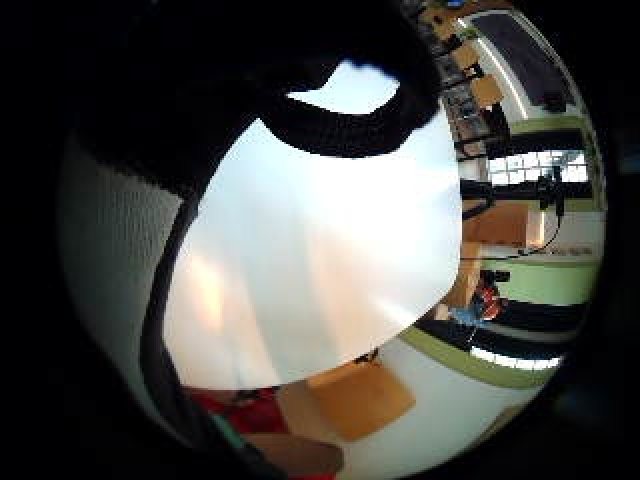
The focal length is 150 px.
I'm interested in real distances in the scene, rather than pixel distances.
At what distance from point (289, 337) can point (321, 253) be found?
0.108 meters

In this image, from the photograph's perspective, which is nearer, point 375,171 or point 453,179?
point 375,171

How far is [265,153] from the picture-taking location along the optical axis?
0.132 meters

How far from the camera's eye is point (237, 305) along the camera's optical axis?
0.129 meters

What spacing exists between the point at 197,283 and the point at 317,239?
131 millimetres

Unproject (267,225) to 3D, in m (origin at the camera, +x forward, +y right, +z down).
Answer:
(0.137, -0.055, -0.006)

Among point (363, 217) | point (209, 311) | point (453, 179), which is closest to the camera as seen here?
point (209, 311)

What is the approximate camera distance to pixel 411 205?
211 millimetres

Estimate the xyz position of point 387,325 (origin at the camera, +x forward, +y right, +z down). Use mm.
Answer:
(214, 103, 157)

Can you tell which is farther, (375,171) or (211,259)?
(375,171)

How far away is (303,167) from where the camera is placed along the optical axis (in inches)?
5.80

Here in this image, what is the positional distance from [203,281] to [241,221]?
7.1 centimetres

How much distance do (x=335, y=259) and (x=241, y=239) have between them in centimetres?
10.0

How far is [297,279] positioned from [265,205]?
3.19 inches

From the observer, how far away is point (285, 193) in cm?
14.2

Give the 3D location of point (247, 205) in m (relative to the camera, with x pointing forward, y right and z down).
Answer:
(0.129, -0.072, -0.024)

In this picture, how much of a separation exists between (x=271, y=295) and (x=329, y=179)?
0.137 m

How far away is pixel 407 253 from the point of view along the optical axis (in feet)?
0.698

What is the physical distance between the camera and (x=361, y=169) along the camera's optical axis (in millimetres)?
174

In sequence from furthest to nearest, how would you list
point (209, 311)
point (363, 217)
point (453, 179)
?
point (453, 179) → point (363, 217) → point (209, 311)

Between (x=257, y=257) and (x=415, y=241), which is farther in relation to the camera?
(x=415, y=241)

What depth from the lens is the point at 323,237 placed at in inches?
6.29

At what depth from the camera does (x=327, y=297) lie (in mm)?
166
